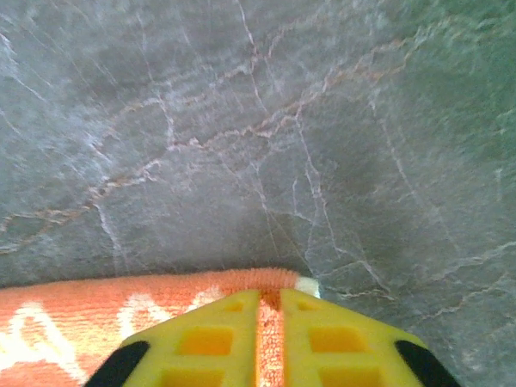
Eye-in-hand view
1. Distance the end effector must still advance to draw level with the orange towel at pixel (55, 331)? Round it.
1cm
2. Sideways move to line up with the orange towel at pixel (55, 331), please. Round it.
7cm left
